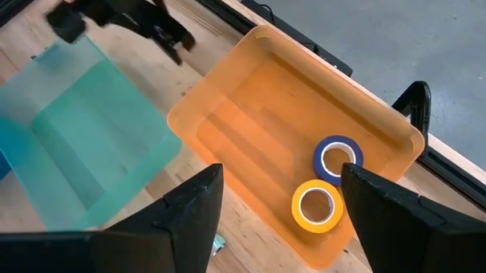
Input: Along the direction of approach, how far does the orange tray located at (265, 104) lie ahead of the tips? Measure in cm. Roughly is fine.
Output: Roughly 28cm ahead of the tips.
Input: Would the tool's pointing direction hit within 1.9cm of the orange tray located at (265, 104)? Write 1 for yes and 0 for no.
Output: 0
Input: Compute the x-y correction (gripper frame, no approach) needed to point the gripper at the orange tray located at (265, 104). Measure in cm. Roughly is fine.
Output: You'd move 1cm left and 5cm down.
